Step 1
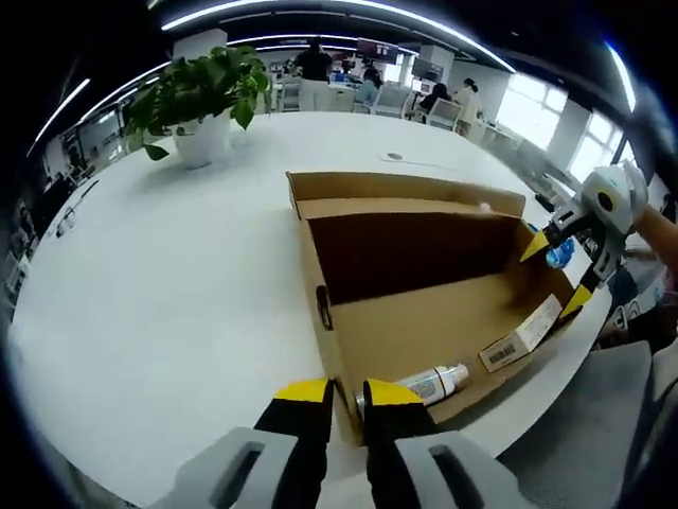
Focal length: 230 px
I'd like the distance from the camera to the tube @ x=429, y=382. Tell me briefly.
15.3 centimeters or so.

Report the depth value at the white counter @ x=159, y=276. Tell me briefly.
About 21.0 centimeters from the camera.

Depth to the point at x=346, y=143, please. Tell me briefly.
Roughly 52.2 centimeters.

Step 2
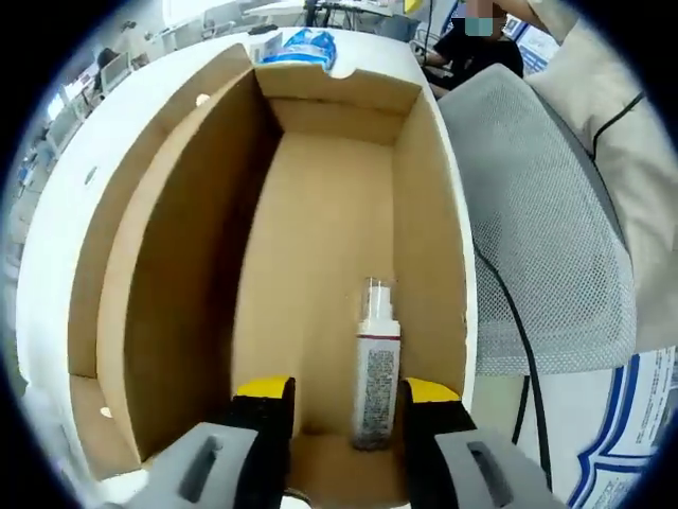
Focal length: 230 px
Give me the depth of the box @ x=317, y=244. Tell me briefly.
I'd say 17.5 centimeters.

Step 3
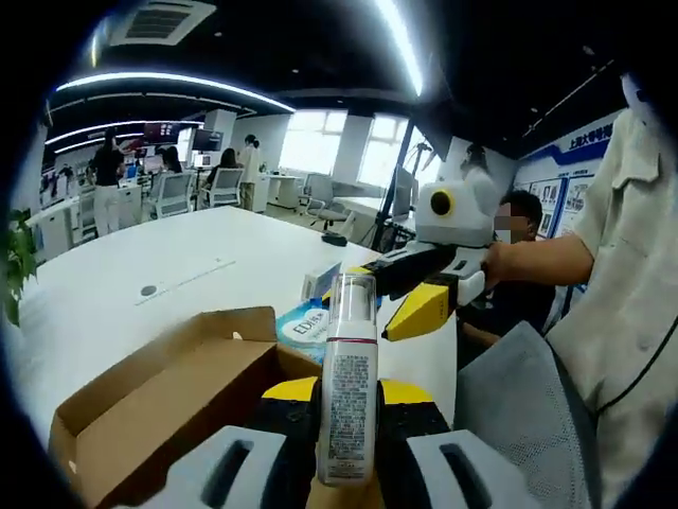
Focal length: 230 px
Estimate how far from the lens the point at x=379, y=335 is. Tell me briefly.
Roughly 40.4 centimeters.

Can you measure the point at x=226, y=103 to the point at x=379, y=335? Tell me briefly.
Around 605.3 centimeters, point to point.

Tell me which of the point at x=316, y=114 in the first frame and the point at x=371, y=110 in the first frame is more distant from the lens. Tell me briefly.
I think the point at x=371, y=110 in the first frame.

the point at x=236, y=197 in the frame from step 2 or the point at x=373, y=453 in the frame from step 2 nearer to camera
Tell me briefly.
The nearer one is the point at x=373, y=453 in the frame from step 2.

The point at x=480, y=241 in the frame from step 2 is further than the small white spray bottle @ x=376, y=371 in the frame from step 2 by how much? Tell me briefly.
About 10.7 centimeters.

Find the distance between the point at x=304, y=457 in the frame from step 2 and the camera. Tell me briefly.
Its depth is about 10.5 centimeters.

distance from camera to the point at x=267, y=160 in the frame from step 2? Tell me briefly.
Maybe 18.7 centimeters.

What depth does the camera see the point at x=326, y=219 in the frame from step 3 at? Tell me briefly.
The point at x=326, y=219 in the frame from step 3 sits about 287.9 centimeters away.

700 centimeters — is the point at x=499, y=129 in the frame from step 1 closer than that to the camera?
yes

